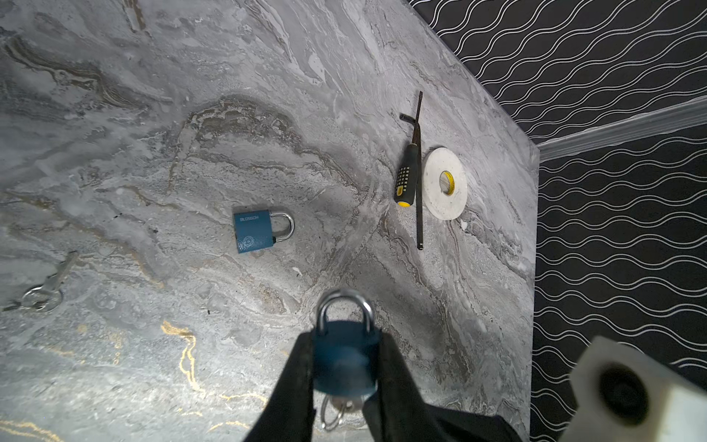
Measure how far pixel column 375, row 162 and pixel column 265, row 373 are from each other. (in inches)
10.9

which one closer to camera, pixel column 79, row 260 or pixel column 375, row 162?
pixel column 79, row 260

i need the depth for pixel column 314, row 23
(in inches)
13.1

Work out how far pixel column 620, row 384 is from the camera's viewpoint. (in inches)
4.3

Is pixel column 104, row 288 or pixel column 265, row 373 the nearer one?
pixel column 104, row 288

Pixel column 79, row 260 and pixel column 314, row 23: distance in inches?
13.6

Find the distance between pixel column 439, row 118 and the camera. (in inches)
18.0

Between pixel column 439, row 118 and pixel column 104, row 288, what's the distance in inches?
19.5

